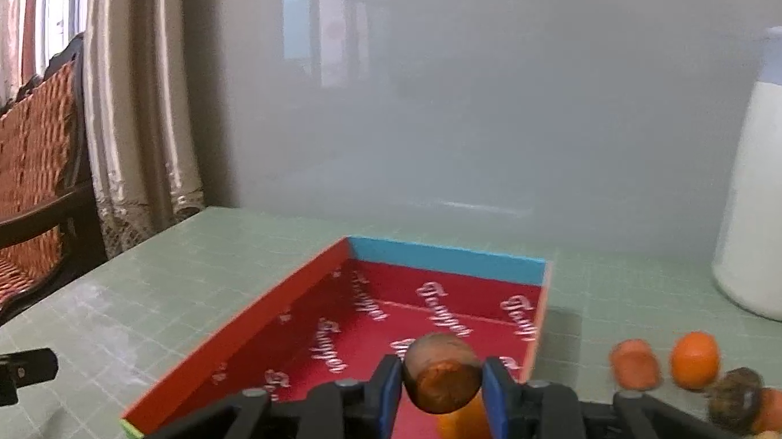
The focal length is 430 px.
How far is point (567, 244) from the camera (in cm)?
49.4
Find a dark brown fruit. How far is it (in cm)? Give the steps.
Position in the image: (441, 365)
Edge pixels: (442, 333), (442, 413)
Span in the image = 413 - 333 = 80 px
Physical span ≈ 2.5 cm
Depth = focal length * physical span / span in the image = 430 * 2.5 / 80 = 13.4 cm
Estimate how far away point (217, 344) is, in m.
0.216
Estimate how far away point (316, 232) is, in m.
0.505
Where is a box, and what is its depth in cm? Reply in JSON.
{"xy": [368, 295], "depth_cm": 35.9}
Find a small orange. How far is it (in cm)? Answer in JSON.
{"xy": [696, 352], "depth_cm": 23.6}
